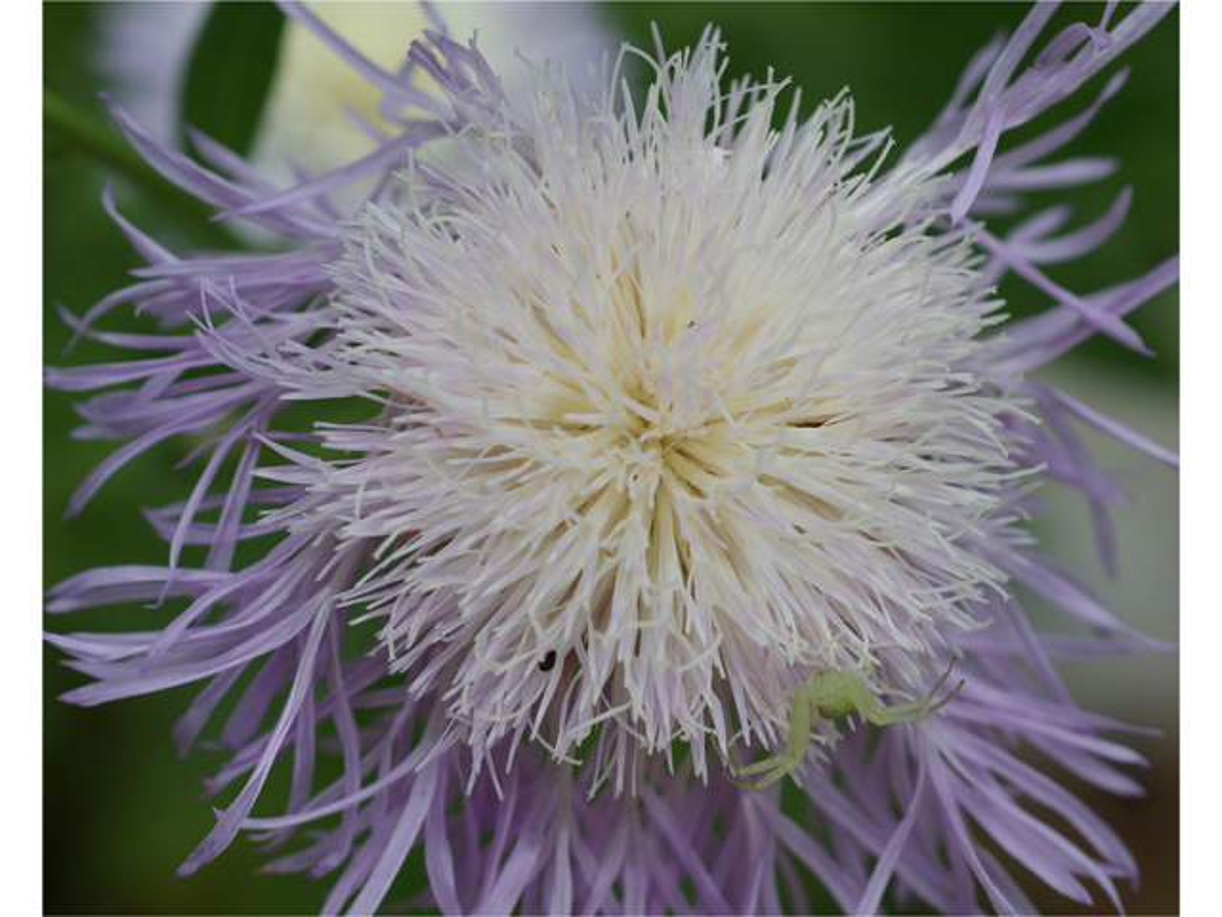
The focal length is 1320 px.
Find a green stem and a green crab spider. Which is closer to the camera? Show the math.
Green stem: pixel (128, 163), depth ≈ 13.3 cm
Green crab spider: pixel (833, 707), depth ≈ 9.7 cm
Comparison: 9.7 < 13.3
Closer: green crab spider
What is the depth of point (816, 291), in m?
0.10
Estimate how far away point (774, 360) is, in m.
0.10
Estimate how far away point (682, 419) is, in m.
0.10
